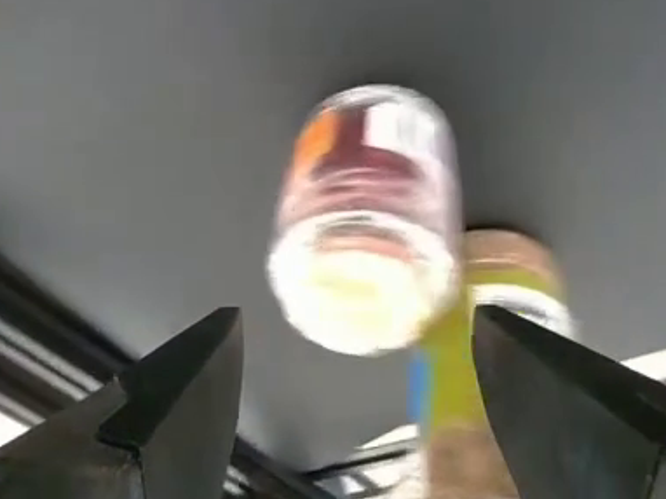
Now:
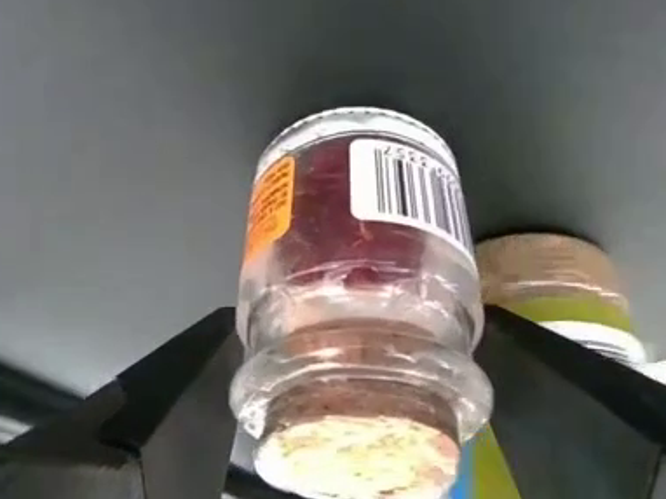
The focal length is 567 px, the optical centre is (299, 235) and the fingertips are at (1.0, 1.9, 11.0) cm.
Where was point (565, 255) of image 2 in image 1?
[515, 244]
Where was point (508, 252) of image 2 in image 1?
[474, 239]
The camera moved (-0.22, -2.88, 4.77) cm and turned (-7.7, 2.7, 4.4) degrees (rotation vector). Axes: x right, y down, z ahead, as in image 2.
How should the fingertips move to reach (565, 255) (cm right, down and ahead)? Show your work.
Same point in image 1: (515, 244)
Lens distortion: small
Corrected for the turn = (515, 244) rotated by (7.7, -2.7, -4.4) degrees = (484, 153)
Parallax in y = 153 - 255 = -102 px
Pixels from centre = 153 - 235 = -82 px
Depth = (focal length · move down - pixels from centre · move ahead) / parallax = (567 · (-2.88) - (-82) · 4.77) / (-102) = (-1632.96 - (-391.14)) / (-102) = -1241.82 / (-102) = 12.2 cm
Right of the camera = (x - centre x) · depth / focal length = (565 - 299) · 12.2 / 567 = 5.7 cm
Down from the camera = (y - centre y) · depth / focal length = (255 - 235) · 12.2 / 567 = 0.4 cm
From the fingertips = (right, down, depth) - fingertips = (5.7, 0.4, 12.2) - (1.0, 1.9, 11.0) = (4.7, -1.5, 1.2) cm
Between the fingers? no
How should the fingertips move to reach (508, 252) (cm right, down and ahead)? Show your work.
Same point in image 1: (474, 239)
Lens distortion: small
Corrected for the turn = (474, 239) rotated by (7.7, -2.7, -4.4) degrees = (444, 150)
Parallax in y = 150 - 252 = -102 px
Pixels from centre = 150 - 235 = -85 px
Depth = (focal length · move down - pixels from centre · move ahead) / parallax = (567 · (-2.88) - (-85) · 4.77) / (-102) = (-1632.96 - (-405.45)) / (-102) = -1227.51 / (-102) = 12.0 cm
Right of the camera = (x - centre x) · depth / focal length = (508 - 299) · 12.0 / 567 = 4.4 cm
Down from the camera = (y - centre y) · depth / focal length = (252 - 235) · 12.0 / 567 = 0.4 cm
From the fingertips = (right, down, depth) - fingertips = (4.4, 0.4, 12.0) - (1.0, 1.9, 11.0) = (3.4, -1.5, 1.0) cm
Between the fingers? no
